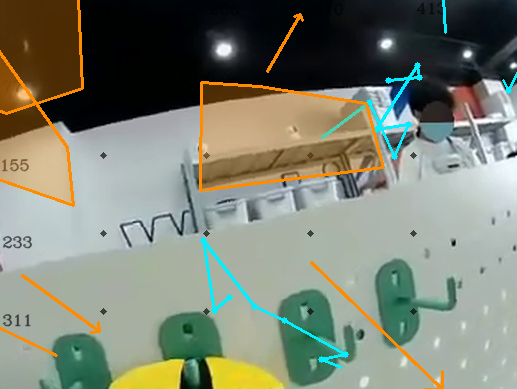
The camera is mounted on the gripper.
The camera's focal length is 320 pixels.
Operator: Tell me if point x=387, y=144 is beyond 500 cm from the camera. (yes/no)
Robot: No.
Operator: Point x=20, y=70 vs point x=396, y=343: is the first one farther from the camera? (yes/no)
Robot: Yes.
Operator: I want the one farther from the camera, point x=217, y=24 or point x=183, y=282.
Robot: point x=217, y=24
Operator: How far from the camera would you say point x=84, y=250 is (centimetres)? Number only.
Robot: 221
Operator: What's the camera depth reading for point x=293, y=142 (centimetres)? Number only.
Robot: 231
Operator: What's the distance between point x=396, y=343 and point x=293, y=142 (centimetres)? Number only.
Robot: 223
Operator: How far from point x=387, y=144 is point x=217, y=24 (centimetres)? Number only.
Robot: 178
